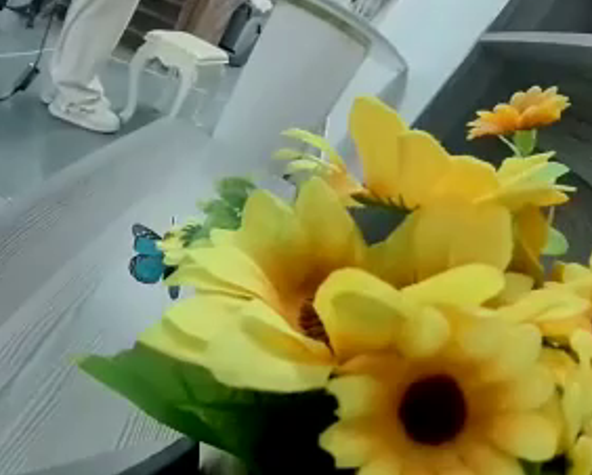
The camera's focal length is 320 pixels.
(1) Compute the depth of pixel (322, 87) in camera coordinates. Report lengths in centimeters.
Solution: about 88.6cm
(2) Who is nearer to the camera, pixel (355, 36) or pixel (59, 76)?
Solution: pixel (355, 36)
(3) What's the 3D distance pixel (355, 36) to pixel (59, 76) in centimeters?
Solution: about 101.0cm
